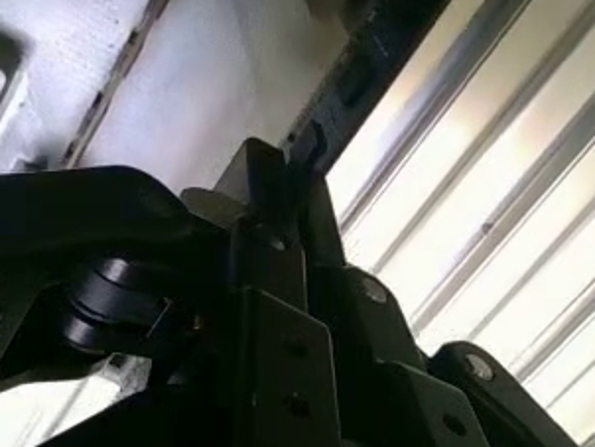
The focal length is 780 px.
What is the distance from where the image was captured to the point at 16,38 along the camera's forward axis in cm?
17.8

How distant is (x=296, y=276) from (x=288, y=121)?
0.088 m

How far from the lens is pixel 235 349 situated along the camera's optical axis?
87 mm

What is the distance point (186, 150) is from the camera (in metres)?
0.194

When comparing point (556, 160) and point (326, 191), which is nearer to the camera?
point (326, 191)

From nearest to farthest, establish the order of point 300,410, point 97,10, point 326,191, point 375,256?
point 300,410 < point 326,191 < point 97,10 < point 375,256

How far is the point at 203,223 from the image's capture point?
0.377 ft

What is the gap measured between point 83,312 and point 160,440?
1.14 inches

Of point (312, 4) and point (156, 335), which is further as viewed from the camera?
point (312, 4)

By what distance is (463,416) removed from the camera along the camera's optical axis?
3.73 inches

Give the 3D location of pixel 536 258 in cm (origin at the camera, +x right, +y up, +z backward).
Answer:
(6.8, -1.0, -22.8)

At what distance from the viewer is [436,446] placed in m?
0.085

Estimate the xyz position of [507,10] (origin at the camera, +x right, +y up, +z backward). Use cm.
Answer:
(5.1, 5.2, -19.2)

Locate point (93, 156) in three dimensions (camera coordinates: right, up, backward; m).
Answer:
(-0.052, 0.017, -0.194)

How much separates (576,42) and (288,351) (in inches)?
5.54

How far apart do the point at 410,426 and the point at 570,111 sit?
0.140 metres

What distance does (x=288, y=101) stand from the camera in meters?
0.191

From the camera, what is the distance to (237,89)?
18.8 centimetres

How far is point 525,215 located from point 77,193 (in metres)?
0.149

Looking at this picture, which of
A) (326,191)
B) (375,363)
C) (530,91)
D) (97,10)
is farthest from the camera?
(530,91)

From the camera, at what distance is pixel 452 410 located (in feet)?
0.308

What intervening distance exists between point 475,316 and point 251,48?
0.354 ft

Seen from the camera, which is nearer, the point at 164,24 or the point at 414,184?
the point at 164,24
